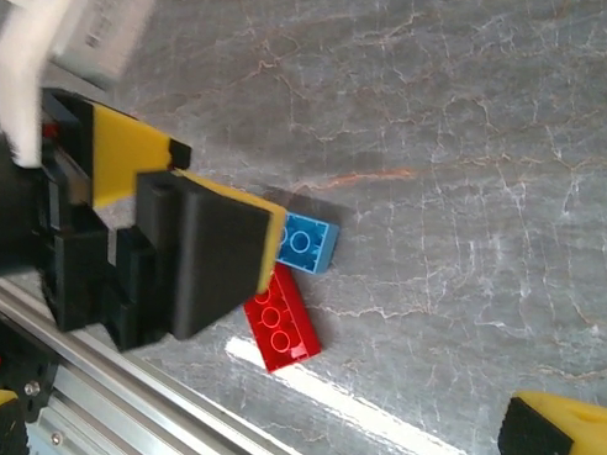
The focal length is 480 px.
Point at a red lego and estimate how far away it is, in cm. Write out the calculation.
Position in the image: (278, 318)
Edges: (251, 327), (304, 306)
Size in pixels = sqrt((304 - 251)^2 + (327 - 306)^2) = 57 px
True size ≈ 3.7 cm
Depth = focal length * true size / size in pixels = 480 * 3.7 / 57 = 31.2 cm
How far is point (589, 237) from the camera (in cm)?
24.3
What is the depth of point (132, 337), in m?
0.17
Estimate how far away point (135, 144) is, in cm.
25.8
